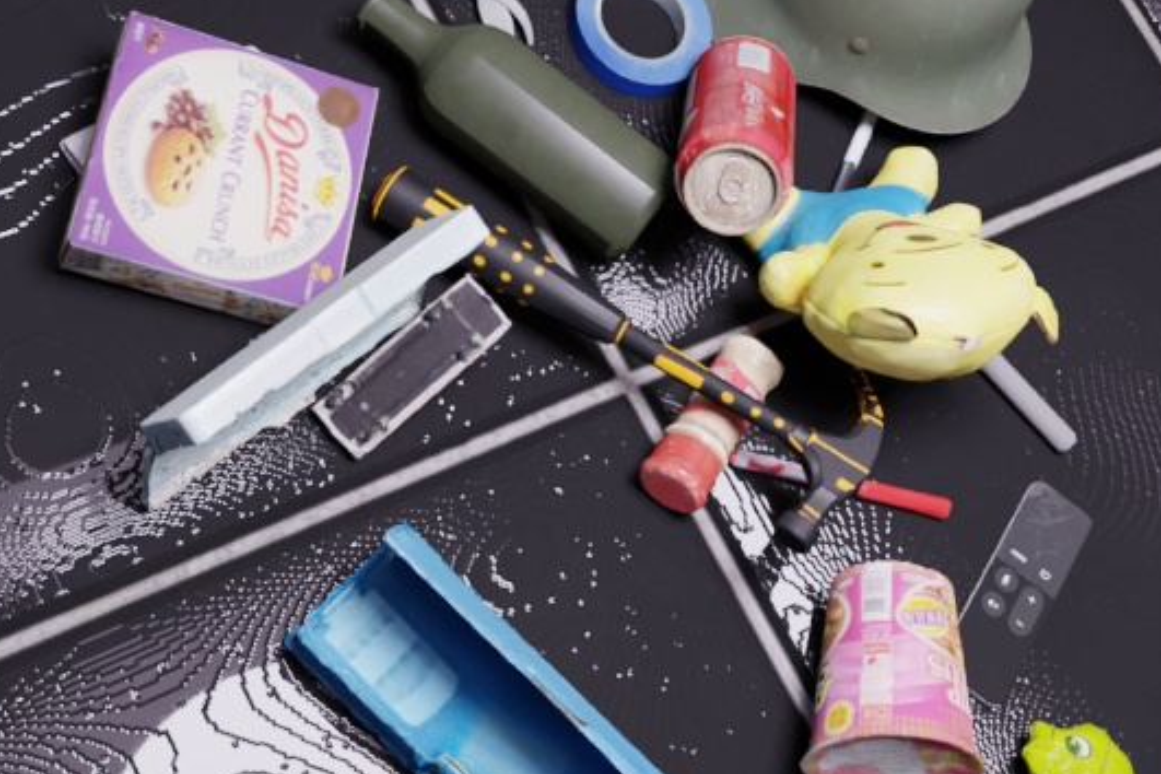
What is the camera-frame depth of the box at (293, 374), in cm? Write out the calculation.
Edges: (141, 473), (486, 225)
Real span across the view ≈ 21.9 cm
Span in pixels = √((486 − 141)² + (473 − 225)²) = 425 px
Focal length ≈ 2010 px
Depth = focal length × real span ÷ span in pixels = 2010 × 21.9 ÷ 425 = 103.6 cm
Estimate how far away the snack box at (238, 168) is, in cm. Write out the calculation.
Edges: (76, 155), (353, 230)
Real span across the view ≈ 15.8 cm
Span in pixels = √((353 − 76)² + (230 − 155)²) = 287 px
Depth = focal length × real span ÷ span in pixels = 2010 × 15.8 ÷ 287 = 110.7 cm
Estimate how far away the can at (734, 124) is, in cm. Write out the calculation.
Edges: (737, 36), (733, 237)
Real span across the view ≈ 11.8 cm
Span in pixels = √((737 − 733)² + (237 − 36)²) = 201 px
Depth = focal length × real span ÷ span in pixels = 2010 × 11.8 ÷ 201 = 118.0 cm
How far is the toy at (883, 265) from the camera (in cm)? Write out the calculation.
Edges: (798, 193), (958, 378)
Real span across the view ≈ 14.2 cm
Span in pixels = √((958 − 798)² + (378 − 193)²) = 245 px
Depth = focal length × real span ÷ span in pixels = 2010 × 14.2 ÷ 245 = 116.5 cm
